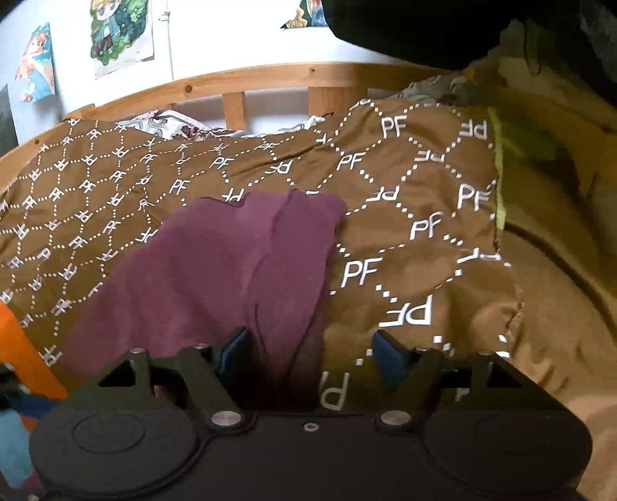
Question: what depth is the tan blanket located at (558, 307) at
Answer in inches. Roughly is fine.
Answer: ~6 in

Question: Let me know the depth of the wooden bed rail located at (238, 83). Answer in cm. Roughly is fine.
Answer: ~51 cm

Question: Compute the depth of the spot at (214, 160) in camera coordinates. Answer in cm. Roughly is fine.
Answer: ~40 cm

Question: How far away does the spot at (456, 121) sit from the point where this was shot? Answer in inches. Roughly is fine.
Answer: ~11 in

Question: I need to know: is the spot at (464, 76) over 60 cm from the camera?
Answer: no

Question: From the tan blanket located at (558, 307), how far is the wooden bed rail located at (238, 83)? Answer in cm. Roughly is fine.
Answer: ~64 cm

